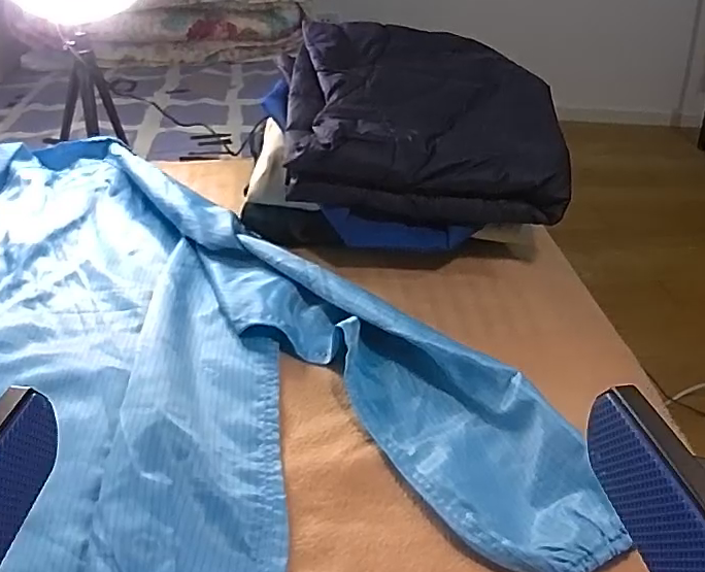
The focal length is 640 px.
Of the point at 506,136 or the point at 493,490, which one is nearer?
the point at 493,490

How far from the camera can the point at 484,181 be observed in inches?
23.54

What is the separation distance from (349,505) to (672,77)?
2.32m

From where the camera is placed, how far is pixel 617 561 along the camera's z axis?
1.207 ft

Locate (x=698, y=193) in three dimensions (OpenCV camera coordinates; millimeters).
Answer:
(1082, -262, 1785)

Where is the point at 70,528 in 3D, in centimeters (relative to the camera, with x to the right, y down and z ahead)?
(-17.0, 15.4, 35.1)

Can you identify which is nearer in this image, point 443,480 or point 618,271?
point 443,480

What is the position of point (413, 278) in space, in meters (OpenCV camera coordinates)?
(0.059, -0.007, 0.618)

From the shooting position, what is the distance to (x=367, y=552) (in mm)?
374

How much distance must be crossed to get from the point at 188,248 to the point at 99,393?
195 millimetres

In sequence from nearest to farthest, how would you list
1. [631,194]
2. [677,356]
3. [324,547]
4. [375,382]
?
1. [324,547]
2. [375,382]
3. [677,356]
4. [631,194]

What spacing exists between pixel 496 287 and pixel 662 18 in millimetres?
1958

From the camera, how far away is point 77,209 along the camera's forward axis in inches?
26.82

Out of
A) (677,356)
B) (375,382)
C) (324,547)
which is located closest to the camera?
(324,547)

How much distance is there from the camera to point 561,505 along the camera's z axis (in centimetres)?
40.0

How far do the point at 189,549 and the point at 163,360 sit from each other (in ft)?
0.53

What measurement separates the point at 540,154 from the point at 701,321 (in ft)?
2.98

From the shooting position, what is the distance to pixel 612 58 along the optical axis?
2069 millimetres

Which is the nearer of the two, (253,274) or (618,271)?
(253,274)

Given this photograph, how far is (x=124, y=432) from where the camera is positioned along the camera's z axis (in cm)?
40.7

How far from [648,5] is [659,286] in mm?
1204

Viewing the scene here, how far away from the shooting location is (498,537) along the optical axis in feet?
1.24

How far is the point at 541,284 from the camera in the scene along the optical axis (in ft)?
2.06
